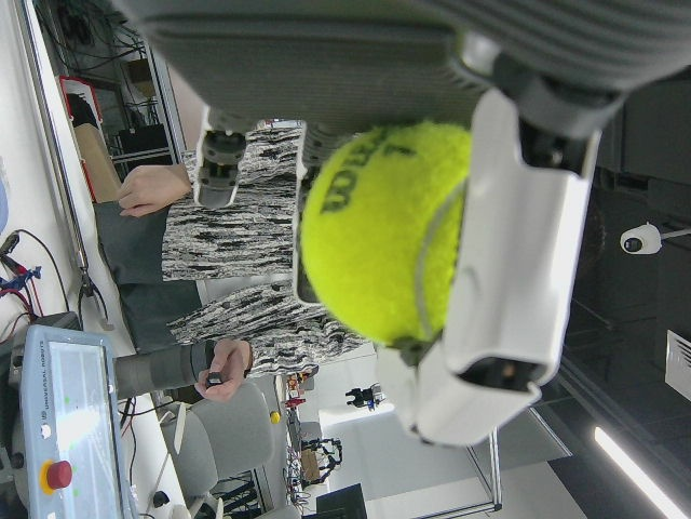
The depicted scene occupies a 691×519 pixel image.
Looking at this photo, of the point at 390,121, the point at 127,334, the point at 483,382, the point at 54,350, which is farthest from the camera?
the point at 127,334

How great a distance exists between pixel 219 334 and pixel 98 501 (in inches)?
15.72

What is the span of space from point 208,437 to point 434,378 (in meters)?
2.118

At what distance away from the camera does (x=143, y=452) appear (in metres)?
1.056

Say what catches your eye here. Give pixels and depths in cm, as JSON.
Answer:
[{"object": "ball", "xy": [388, 234], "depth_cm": 10.3}]

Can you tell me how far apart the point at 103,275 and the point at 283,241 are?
381 millimetres

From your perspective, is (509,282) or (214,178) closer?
(509,282)

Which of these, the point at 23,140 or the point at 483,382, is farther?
the point at 23,140

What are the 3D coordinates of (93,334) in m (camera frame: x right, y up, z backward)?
(-0.377, -0.115, -0.742)

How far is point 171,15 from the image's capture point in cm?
7.4

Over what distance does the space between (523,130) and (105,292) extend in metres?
1.108

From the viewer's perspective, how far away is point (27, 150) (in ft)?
2.725

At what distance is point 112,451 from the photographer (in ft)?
2.376

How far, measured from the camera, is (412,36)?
0.248ft

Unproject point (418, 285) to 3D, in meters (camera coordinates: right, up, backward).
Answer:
(0.015, -0.006, -0.104)

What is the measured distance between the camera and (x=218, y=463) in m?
2.044

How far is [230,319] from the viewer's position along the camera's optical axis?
40.38 inches

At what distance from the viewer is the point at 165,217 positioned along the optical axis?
1.056 m
